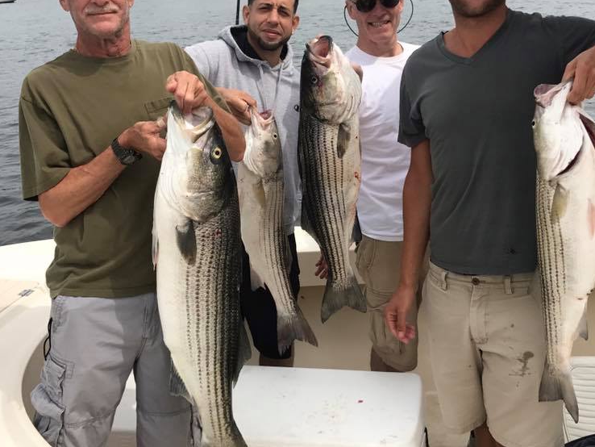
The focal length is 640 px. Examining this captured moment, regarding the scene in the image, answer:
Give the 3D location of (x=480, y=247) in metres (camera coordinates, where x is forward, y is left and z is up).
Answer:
(2.47, -0.71, -0.09)

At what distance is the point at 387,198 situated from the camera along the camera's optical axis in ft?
10.7

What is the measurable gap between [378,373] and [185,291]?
0.95 metres

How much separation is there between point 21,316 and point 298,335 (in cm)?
142

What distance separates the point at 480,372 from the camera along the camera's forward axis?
2671 millimetres

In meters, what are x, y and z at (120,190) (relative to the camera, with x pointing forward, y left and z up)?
(2.47, 0.68, 0.13)

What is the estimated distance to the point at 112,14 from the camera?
2404 millimetres

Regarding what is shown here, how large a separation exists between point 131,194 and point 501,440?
1.77 meters

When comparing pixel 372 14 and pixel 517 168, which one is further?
pixel 372 14

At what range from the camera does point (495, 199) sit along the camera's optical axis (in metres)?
2.42

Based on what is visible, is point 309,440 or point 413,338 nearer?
point 309,440

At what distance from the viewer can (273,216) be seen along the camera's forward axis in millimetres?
3053

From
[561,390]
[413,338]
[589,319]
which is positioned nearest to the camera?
[561,390]

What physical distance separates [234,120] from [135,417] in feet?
5.15

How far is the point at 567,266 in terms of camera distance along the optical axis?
225cm

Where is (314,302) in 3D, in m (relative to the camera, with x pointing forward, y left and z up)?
(4.12, -0.11, -0.51)

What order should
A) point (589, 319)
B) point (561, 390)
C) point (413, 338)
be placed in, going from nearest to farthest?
point (561, 390) < point (413, 338) < point (589, 319)

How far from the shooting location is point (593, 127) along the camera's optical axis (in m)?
2.16

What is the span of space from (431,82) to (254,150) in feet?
2.84

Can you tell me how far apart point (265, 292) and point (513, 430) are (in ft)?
4.85

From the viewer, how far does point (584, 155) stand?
2.11m

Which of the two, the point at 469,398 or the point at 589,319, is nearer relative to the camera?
the point at 469,398

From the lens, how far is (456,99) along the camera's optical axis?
2.40 meters
